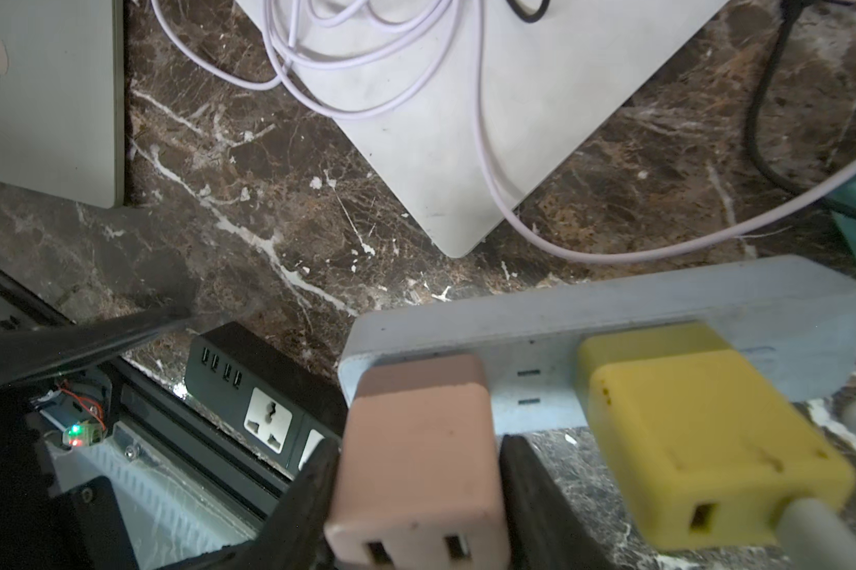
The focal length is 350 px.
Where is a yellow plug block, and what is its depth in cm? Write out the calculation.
Pixel: (711, 450)
Opposite edges: (613, 474), (778, 392)
Apparent span = sqrt((778 - 613)^2 + (474 - 392)^2) = 184 px
True span ≈ 4.3 cm
Depth = focal length * true span / apparent span = 350 * 4.3 / 184 = 8.2 cm
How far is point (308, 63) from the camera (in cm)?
20.1
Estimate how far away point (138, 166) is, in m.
0.291
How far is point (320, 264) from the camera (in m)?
0.244
